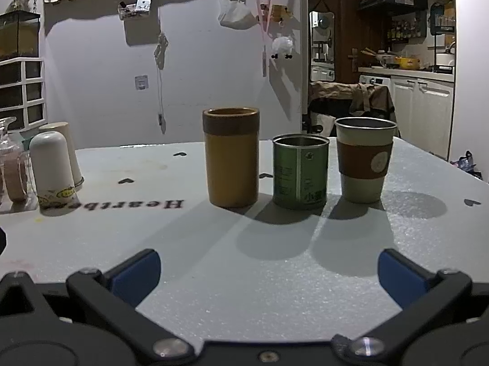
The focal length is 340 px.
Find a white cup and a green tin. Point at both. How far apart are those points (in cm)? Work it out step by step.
White cup: pixel (363, 137), depth ≈ 40.2 cm
Green tin: pixel (298, 155), depth ≈ 39.8 cm
Difference in the image plane ≈ 8.4 cm
Depth difference = 40.2 − 39.8 = 0.4 cm
Total distance = √(difference in the image plane² + depth difference²) = √(8.4² + 0.4²) = 8.4 cm
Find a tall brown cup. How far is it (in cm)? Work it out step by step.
Pixel: (231, 129)
Opposite edges: (205, 157), (258, 157)
Size in the image = 258 − 205 = 53 px
Physical size ≈ 6.6 cm
Distance from the camera = focal length × physical size ÷ size in the image = 340 × 6.6 ÷ 53 = 42.3 cm
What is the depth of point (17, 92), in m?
0.99
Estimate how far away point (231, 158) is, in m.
0.41
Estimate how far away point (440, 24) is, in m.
1.95
